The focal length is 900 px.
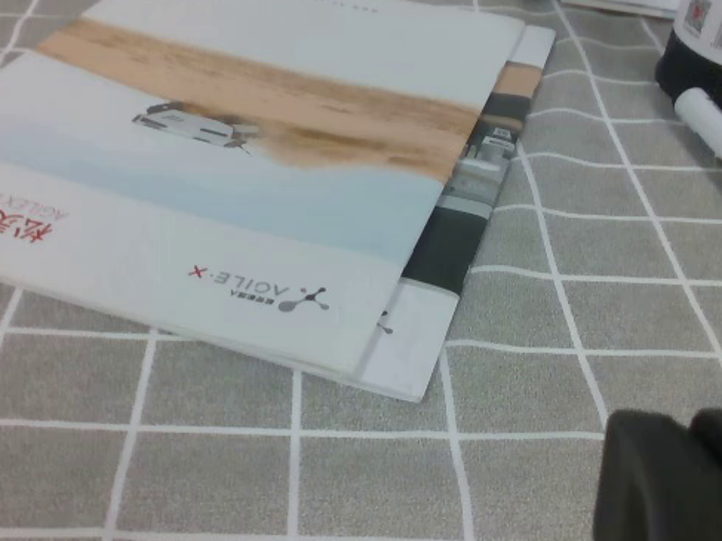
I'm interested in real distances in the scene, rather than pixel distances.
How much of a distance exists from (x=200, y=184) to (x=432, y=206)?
0.305 feet

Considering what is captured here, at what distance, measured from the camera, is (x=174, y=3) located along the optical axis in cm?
48.3

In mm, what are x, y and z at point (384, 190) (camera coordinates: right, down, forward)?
(10, -32, 364)

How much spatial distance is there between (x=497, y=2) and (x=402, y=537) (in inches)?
14.14

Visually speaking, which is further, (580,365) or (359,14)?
(359,14)

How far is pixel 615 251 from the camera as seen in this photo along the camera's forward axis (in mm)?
351

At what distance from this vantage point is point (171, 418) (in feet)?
0.890

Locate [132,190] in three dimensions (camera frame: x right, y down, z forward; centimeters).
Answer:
(-9.0, -3.2, 35.3)

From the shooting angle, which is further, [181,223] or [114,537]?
[181,223]

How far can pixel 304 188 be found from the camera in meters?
0.361

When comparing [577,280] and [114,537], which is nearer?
[114,537]

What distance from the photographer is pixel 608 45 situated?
0.484m

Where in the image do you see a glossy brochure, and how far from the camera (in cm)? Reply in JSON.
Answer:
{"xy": [211, 159], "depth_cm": 37.3}

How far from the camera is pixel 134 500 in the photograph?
248 mm

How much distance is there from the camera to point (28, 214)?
337mm

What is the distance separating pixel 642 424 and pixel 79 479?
0.616ft

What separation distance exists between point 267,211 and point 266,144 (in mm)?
48

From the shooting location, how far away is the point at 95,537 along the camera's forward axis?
0.239 meters
